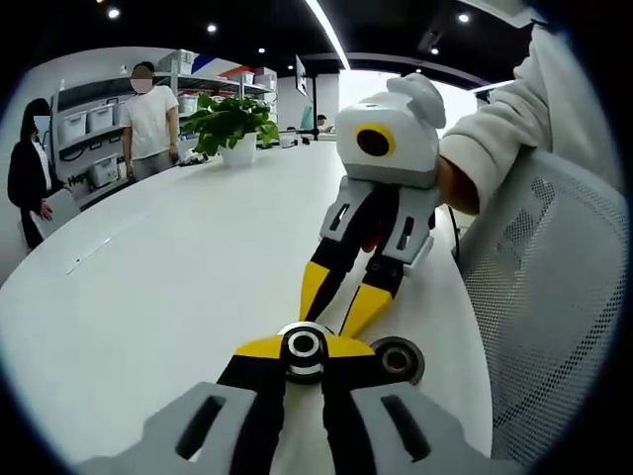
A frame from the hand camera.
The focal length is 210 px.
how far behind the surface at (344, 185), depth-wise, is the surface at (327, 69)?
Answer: 391 centimeters, approximately.
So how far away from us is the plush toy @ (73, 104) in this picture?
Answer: I don't see the plush toy anywhere in the frame.
